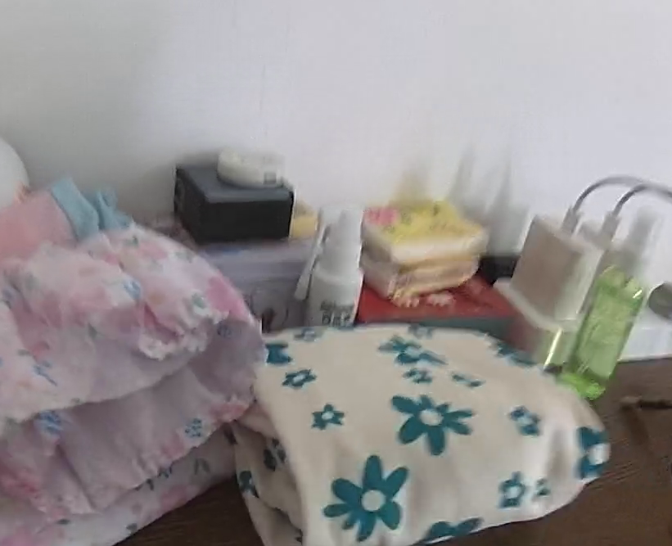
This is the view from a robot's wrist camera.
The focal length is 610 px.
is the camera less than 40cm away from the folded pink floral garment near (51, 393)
yes

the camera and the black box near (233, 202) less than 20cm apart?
no

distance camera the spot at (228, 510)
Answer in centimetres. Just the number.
24.9

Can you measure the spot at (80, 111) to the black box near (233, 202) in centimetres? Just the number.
11.6

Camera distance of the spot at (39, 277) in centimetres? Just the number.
21.7

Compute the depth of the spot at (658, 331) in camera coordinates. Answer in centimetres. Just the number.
43.1

